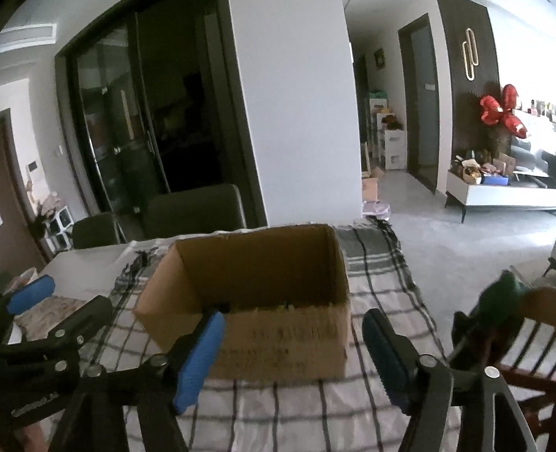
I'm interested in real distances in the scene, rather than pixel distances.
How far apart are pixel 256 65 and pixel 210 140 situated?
604 mm

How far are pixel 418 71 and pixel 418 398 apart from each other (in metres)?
3.409

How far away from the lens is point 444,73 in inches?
60.56

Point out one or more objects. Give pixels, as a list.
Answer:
- wooden chair (544, 336)

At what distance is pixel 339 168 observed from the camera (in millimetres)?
1320

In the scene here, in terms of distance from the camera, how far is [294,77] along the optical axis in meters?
1.098

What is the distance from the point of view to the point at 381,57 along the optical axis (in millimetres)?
2965

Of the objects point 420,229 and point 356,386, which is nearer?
point 356,386

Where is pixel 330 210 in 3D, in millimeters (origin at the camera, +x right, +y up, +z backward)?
(319, 97, -1447)

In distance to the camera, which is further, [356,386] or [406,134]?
[406,134]

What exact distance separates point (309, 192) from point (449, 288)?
1.060 metres

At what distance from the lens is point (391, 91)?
9.859 ft

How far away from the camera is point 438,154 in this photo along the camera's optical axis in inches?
81.30

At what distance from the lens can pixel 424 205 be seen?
2115 millimetres

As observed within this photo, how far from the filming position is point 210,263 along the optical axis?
0.353 meters

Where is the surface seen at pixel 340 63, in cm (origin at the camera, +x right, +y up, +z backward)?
(30.6, 85.9, -103.4)

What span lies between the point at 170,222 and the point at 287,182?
78.9 cm

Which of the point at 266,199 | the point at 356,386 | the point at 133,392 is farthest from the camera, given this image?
the point at 266,199
